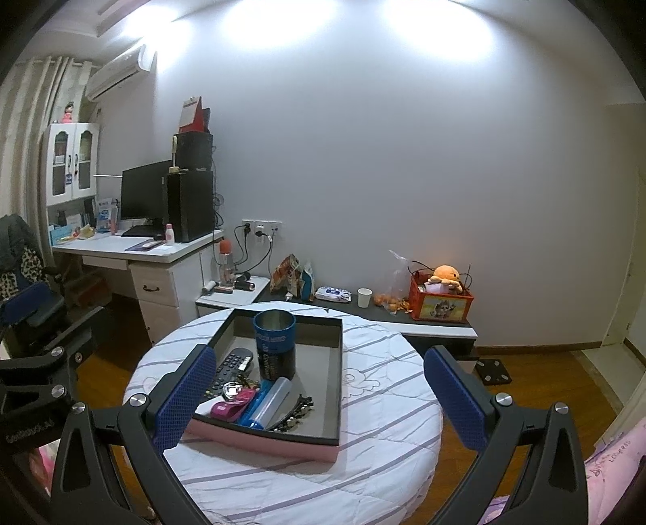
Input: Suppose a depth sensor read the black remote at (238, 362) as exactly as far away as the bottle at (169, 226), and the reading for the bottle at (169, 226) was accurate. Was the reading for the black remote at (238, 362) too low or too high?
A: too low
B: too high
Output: B
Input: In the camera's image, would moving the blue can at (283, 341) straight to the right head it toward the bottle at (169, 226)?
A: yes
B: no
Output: B
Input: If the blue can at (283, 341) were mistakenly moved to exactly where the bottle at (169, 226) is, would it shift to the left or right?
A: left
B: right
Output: A
